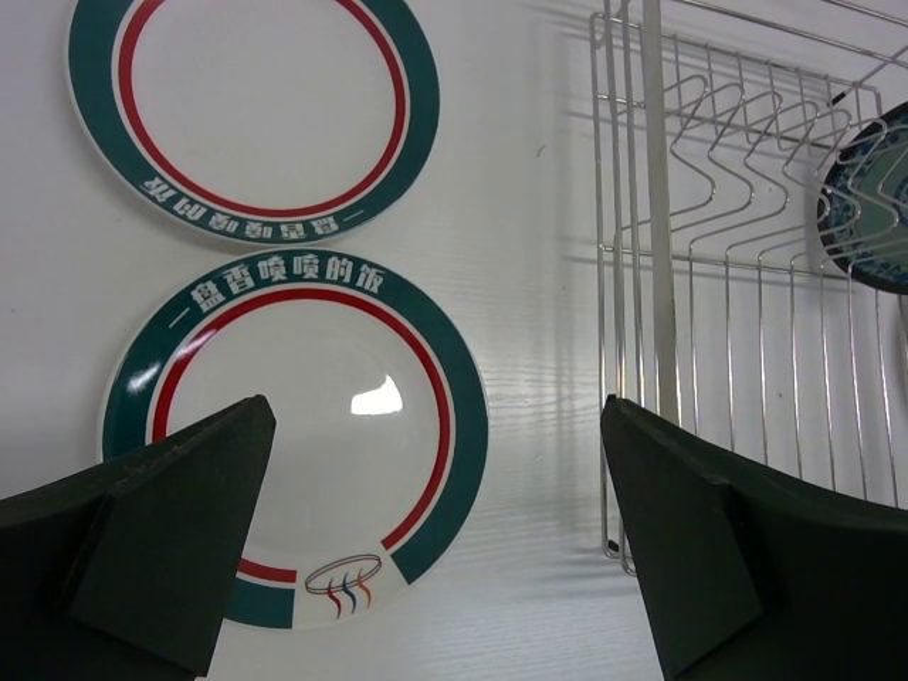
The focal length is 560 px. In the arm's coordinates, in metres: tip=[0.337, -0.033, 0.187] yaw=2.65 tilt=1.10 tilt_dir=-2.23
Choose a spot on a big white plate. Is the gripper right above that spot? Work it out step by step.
Big white plate: pixel (366, 375)
Going straight down, the gripper lands at: (353, 435)
Offset right in the image ≈ 0.007 m
Offset up in the image ≈ 0.034 m
Image right, in the arm's axes = (cos(yaw), sin(yaw)) = (cos(2.65), sin(2.65)) = (-0.882, 0.472)
Image up, in the arm's axes = (-sin(yaw), cos(yaw)) = (-0.472, -0.882)
Move = offset right × image right + offset up × image up = 0.007 × (-0.882, 0.472) + 0.034 × (-0.472, -0.882) = (-0.022, -0.027) m
Target = tip + move = (0.337, -0.033) + (-0.022, -0.027) = (0.315, -0.060) m
Distance to move = √((-0.022)² + (-0.027)²) = 0.035 m
Lined up (within 0.02 m)? 0.035 ≥ 0.02, so no
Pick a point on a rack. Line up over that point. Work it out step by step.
Rack: pixel (735, 332)
Going straight down, the gripper lands at: (353, 435)
Offset right in the image ≈ 0.277 m
Offset up in the image ≈ 0.074 m
Image right, in the arm's axes = (cos(yaw), sin(yaw)) = (cos(2.65), sin(2.65)) = (-0.882, 0.472)
Image up, in the arm's axes = (-sin(yaw), cos(yaw)) = (-0.472, -0.882)
Move = offset right × image right + offset up × image up = 0.277 × (-0.882, 0.472) + 0.074 × (-0.472, -0.882) = (-0.279, 0.065) m
Target = tip + move = (0.337, -0.033) + (-0.279, 0.065) = (0.058, 0.032) m
Distance to move = √((-0.279)² + 0.065²) = 0.286 m
Lined up before moving (within 0.02 m)? 0.286 ≥ 0.02, so no
